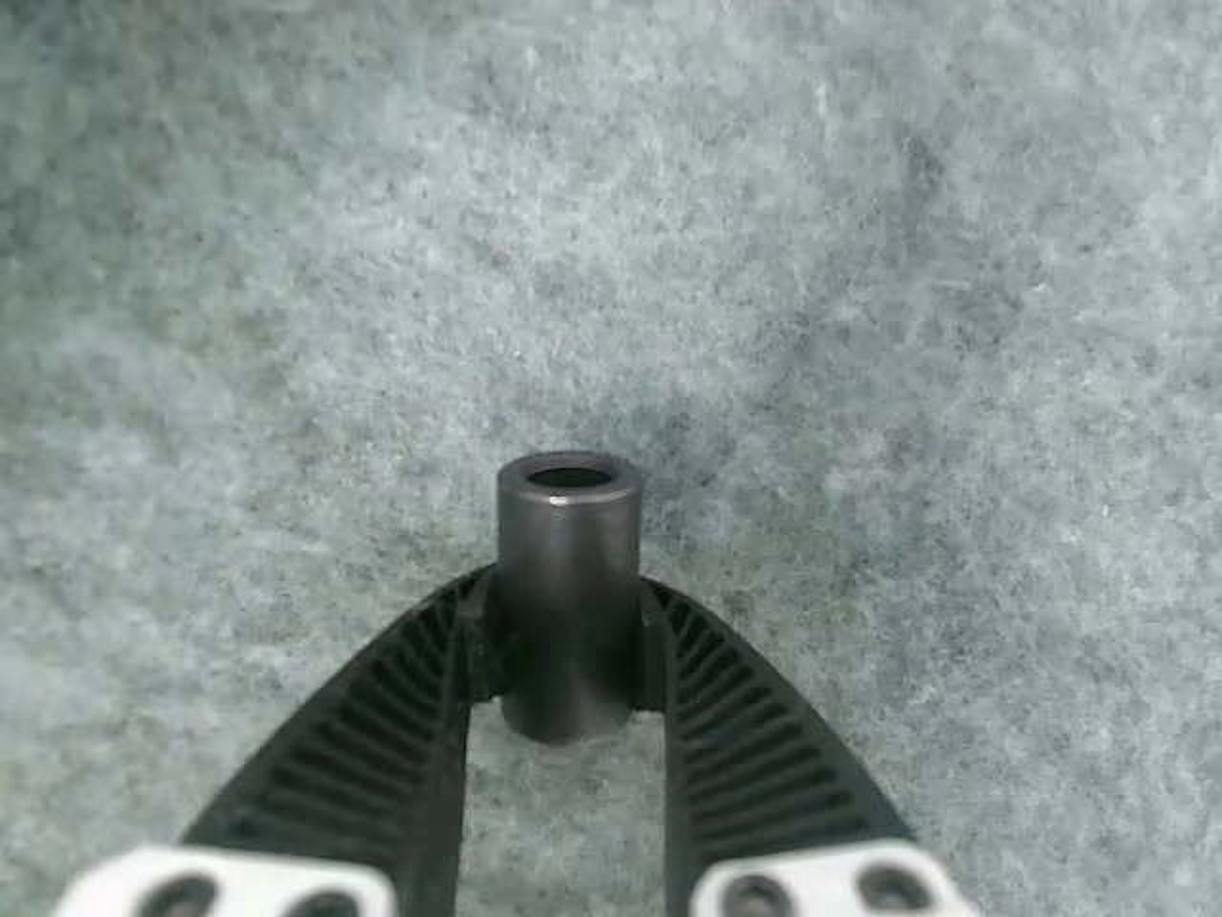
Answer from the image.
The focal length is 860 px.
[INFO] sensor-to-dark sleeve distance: 10.9 cm
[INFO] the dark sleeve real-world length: 3.9 cm
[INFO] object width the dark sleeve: 1.9 cm
